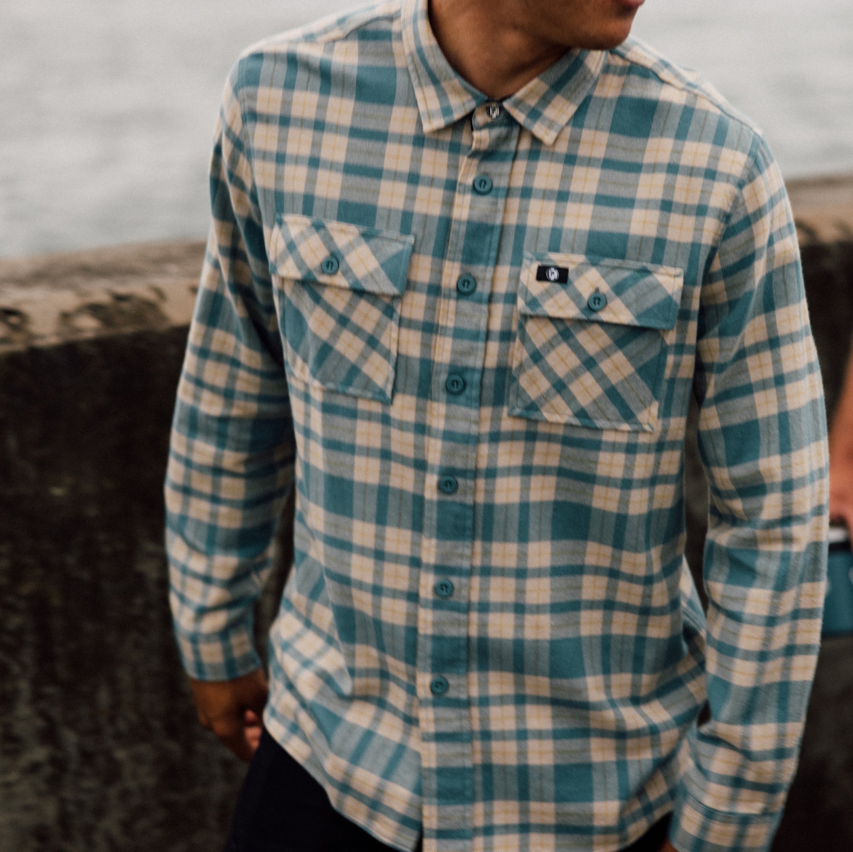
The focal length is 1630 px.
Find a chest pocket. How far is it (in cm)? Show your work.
Position in the image: (340, 301)
Edge pixels: (321, 220), (361, 395)
Apparent size = √((361 − 321)² + (395 − 220)²) = 180 px
True size ≈ 15.5 cm
Distance from the camera = focal length × true size / apparent size = 1630 × 15.5 / 180 = 140.4 cm
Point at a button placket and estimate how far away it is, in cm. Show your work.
Position in the image: (458, 464)
Edge pixels: (437, 807), (478, 132)
Apparent size = √((478 − 437)² + (807 − 132)²) = 676 px
True size ≈ 57.6 cm
Distance from the camera = focal length × true size / apparent size = 1630 × 57.6 / 676 = 138.9 cm
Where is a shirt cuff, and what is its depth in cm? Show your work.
Position in the image: (218, 654)
Edge pixels: (181, 655), (256, 652)
Apparent size = √((256 − 181)² + (655 − 652)²) = 75 px
True size ≈ 7.6 cm
Distance from the camera = focal length × true size / apparent size = 1630 × 7.6 / 75 = 165.2 cm
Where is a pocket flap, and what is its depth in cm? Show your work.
Position in the image: (605, 278)
Edge pixels: (520, 283), (679, 298)
Apparent size = √((679 − 520)² + (298 − 283)²) = 160 px
True size ≈ 13.1 cm
Distance from the camera = focal length × true size / apparent size = 1630 × 13.1 / 160 = 133.5 cm
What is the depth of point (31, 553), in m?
1.663
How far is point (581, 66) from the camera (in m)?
1.336
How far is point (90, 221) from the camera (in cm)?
213.5
